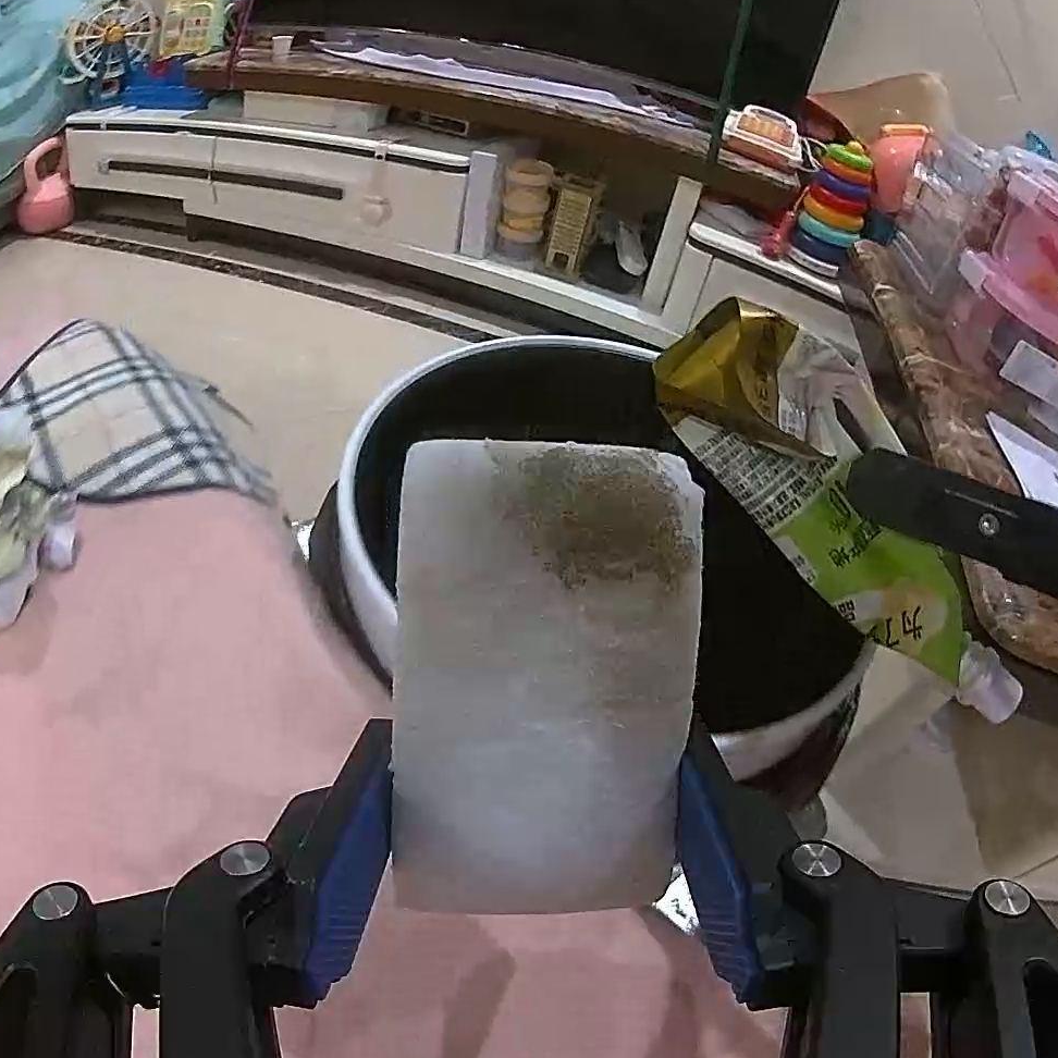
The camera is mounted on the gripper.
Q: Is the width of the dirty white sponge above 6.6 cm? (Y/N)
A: N
